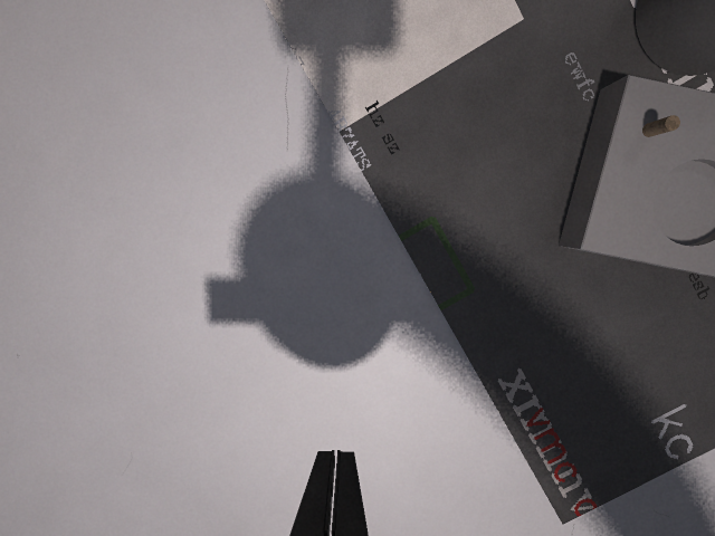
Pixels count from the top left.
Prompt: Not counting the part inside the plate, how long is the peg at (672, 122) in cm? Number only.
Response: 1.2

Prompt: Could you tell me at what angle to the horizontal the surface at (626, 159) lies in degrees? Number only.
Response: 0

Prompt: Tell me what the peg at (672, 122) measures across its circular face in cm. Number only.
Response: 0.6

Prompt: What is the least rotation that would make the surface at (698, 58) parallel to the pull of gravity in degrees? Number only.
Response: 0

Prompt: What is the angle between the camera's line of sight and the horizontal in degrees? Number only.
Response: 83

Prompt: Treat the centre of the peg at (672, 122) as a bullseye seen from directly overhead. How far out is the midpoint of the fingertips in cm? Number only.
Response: 17.5

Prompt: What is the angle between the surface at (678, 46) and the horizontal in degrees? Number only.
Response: 90

